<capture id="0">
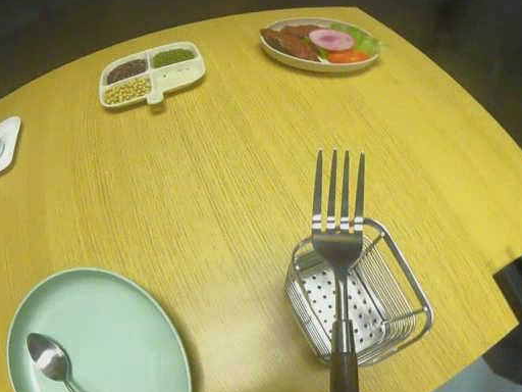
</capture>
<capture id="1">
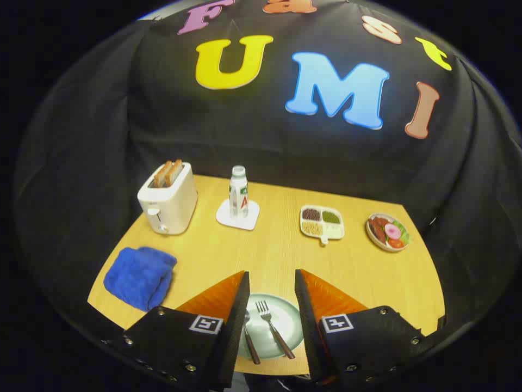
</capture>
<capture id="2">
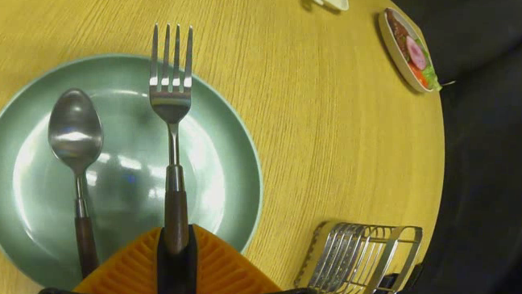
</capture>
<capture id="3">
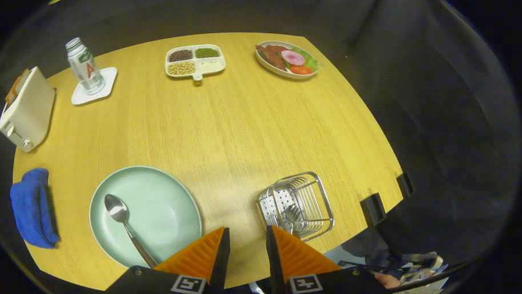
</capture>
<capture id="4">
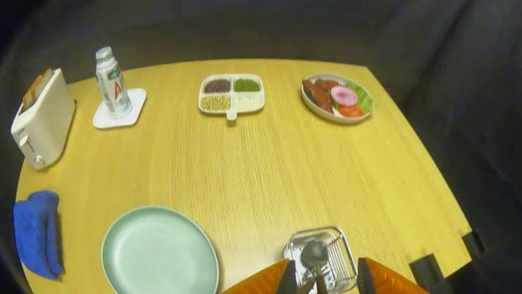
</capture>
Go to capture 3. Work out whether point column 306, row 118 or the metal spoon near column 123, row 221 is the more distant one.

Point column 306, row 118.

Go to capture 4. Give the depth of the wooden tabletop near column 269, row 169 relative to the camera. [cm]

45.6 centimetres.

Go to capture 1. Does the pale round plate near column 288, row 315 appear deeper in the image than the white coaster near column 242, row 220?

No.

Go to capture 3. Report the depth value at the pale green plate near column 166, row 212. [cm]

25.3 centimetres.

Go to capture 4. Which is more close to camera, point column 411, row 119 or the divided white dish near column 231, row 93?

The divided white dish near column 231, row 93.

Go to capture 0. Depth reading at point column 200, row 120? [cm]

43.4 centimetres.

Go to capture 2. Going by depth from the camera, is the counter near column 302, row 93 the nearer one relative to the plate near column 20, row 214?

No.

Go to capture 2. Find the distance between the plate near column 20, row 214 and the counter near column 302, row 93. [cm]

29.7 centimetres.

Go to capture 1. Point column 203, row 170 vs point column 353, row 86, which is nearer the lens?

Point column 353, row 86.

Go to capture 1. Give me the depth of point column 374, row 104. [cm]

38.2 centimetres.

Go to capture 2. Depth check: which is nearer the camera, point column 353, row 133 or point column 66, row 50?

Point column 66, row 50.

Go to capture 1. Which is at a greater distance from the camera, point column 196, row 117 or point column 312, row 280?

Point column 196, row 117.

